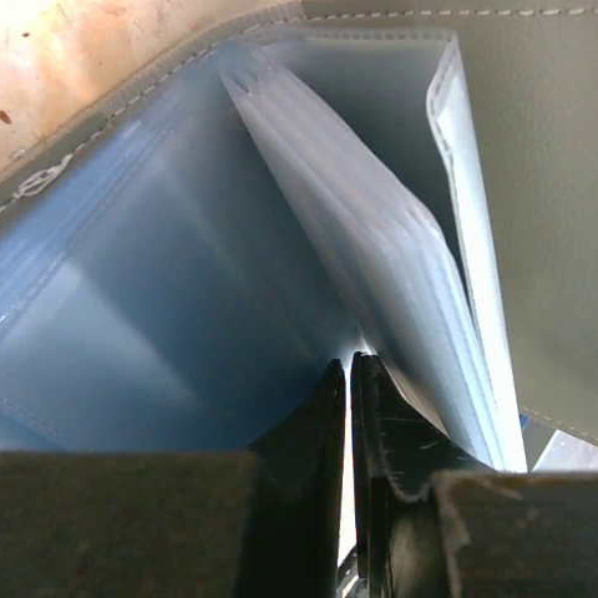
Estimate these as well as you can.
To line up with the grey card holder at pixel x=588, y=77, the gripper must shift right.
